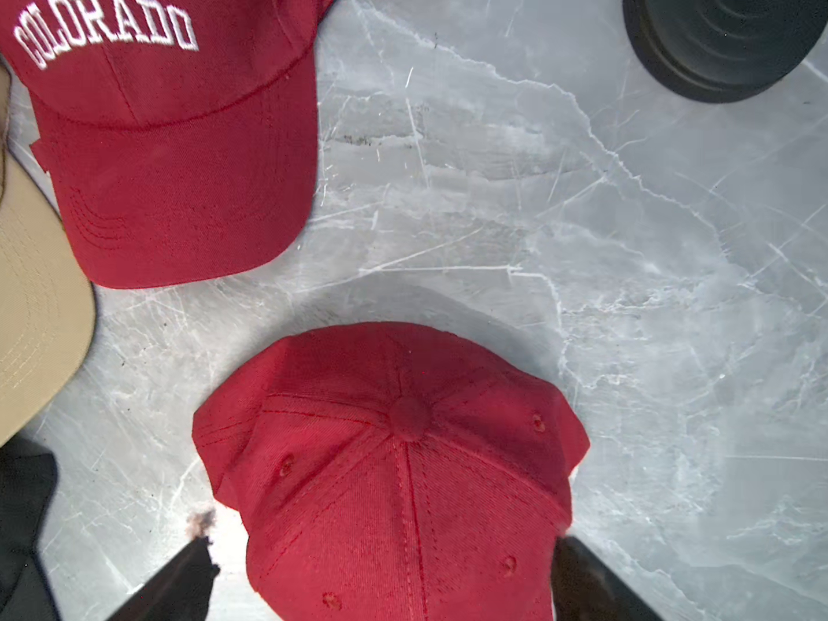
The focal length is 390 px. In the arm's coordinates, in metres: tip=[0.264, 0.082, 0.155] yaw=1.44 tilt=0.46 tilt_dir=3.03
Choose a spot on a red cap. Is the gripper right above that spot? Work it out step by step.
Red cap: pixel (392, 456)
Spot straight below the gripper: (386, 481)
Error right in the picture ≈ 0.002 m
Error up in the picture ≈ 0.008 m
Picture right, in the arm's axes = (cos(yaw), sin(yaw)) = (cos(1.44), sin(1.44)) = (0.130, 0.991)
Picture up, in the arm's axes = (-sin(yaw), cos(yaw)) = (-0.991, 0.130)
Move = error right × picture right + error up × picture up = 0.002 × (0.130, 0.991) + 0.008 × (-0.991, 0.130) = (-0.008, 0.003) m
Target = tip + move = (0.264, 0.082) + (-0.008, 0.003) = (0.256, 0.085) m
Length of the move = √((-0.008)² + 0.003²) = 0.009 m
Lined up (within 0.02 m)? 0.009 < 0.02, so yes
